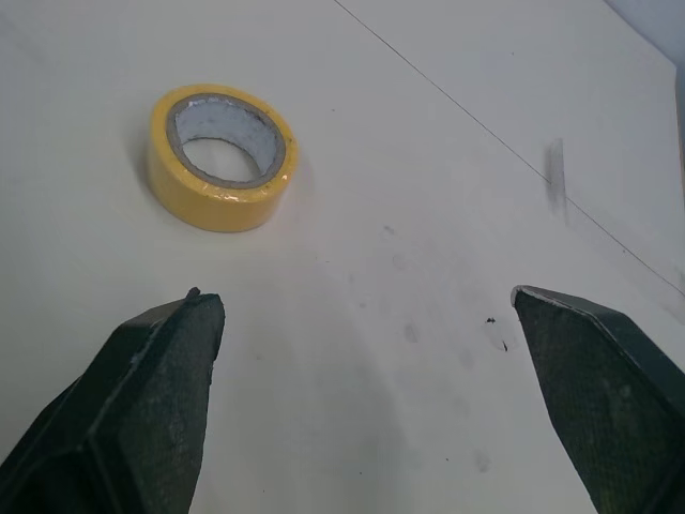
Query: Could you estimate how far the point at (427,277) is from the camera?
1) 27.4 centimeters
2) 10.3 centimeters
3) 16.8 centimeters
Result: 3) 16.8 centimeters
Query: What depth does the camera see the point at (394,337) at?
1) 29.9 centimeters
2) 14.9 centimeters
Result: 2) 14.9 centimeters
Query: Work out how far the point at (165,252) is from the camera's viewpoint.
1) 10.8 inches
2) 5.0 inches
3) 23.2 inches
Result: 2) 5.0 inches
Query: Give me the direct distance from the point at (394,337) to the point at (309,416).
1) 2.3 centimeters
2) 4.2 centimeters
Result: 2) 4.2 centimeters
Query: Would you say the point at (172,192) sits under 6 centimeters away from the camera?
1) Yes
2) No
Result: 2) No
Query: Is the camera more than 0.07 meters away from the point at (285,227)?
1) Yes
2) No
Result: 1) Yes
